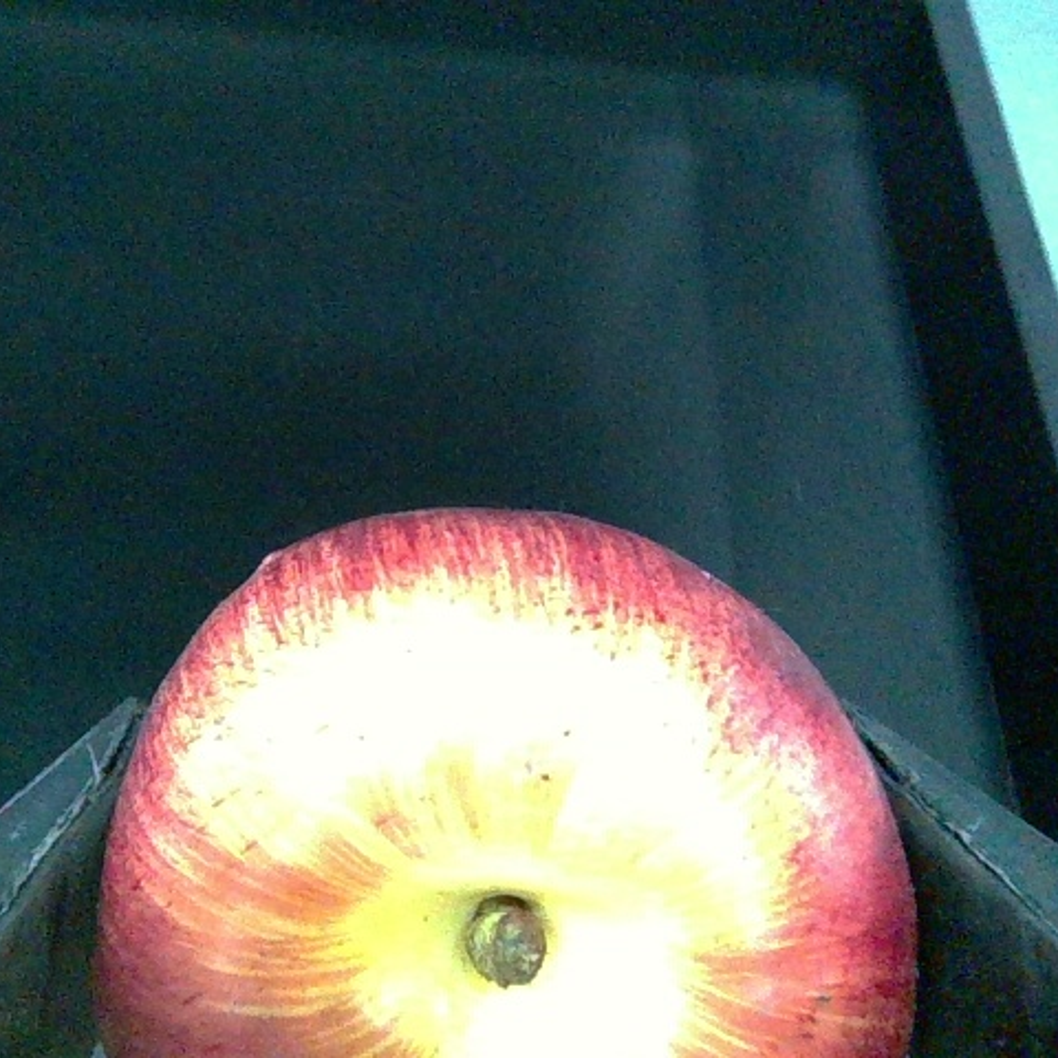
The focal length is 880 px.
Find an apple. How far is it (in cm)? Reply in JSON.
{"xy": [505, 862], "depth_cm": 6.8}
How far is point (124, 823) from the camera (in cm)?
7.4
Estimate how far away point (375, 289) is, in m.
0.47
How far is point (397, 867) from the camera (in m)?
0.07
